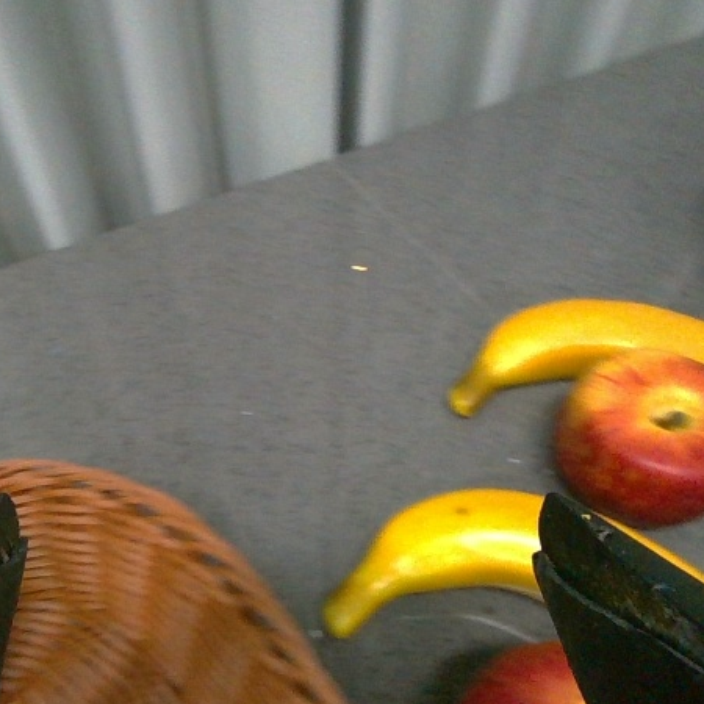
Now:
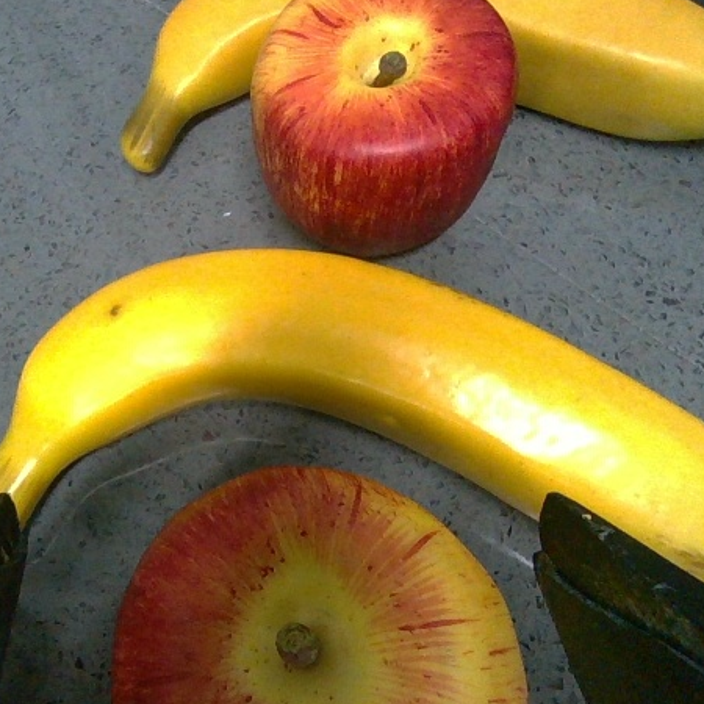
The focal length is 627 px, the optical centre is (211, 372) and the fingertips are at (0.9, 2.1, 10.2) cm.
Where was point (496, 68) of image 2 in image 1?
out of view
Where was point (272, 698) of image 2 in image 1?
out of view
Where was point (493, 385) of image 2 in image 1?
out of view
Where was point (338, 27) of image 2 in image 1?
[643, 385]
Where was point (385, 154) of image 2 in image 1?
[664, 471]
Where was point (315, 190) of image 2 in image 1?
[608, 476]
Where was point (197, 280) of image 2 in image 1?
[523, 509]
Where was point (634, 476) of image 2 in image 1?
out of view
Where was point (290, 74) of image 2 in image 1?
[607, 404]
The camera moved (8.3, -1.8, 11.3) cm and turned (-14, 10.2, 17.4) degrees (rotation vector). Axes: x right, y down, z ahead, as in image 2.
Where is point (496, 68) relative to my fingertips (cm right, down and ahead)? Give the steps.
In image 1: out of view, so can't triangulate
Depth by eye ≈ 14.6 cm
Right of the camera = (x - centre x) * depth / focal length = (496 - 211) * 14.6 / 627 = 6.6 cm
Down from the camera = (y - centre y) * depth / focal length = (68 - 372) * 14.6 / 627 = -7.1 cm
Offset = (right, down, depth) - fingertips = (6.6, -7.1, 14.6) - (0.9, 2.1, 10.2) = (5.7, -9.2, 4.4) cm
If I closed now, would that point be between the fingertips? no
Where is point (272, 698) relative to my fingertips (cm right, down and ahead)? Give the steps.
In image 1: out of view, so can't triangulate
Depth by eye ≈ 9.8 cm
Right of the camera = (x - centre x) * depth / focal length = (272 - 211) * 9.8 / 627 = 1.0 cm
Down from the camera = (y - centre y) * depth / focal length = (698 - 372) * 9.8 / 627 = 5.1 cm
Offset = (right, down, depth) - fingertips = (1.0, 5.1, 9.8) - (0.9, 2.1, 10.2) = (0.1, 3.0, -0.4) cm
If I closed now, would that point be between the fingertips? no
